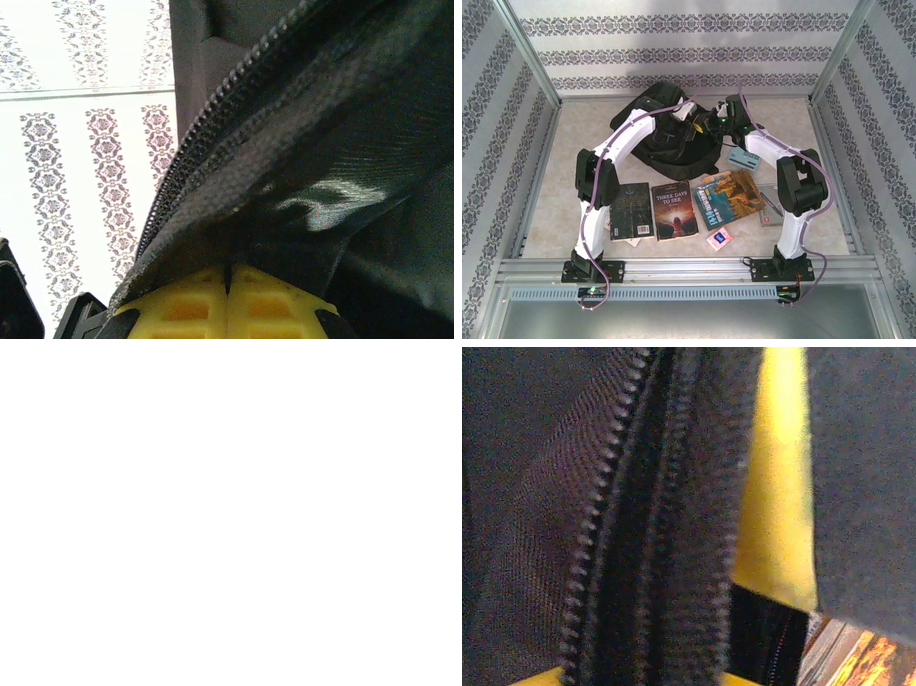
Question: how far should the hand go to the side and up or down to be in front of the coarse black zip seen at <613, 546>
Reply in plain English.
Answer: The sideways and vertical offset from the gripper's axis to the coarse black zip seen at <613, 546> is 0.4 centimetres left and 4.6 centimetres up.

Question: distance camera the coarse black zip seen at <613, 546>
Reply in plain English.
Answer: The coarse black zip seen at <613, 546> lies at roughly 5.6 centimetres from the camera.

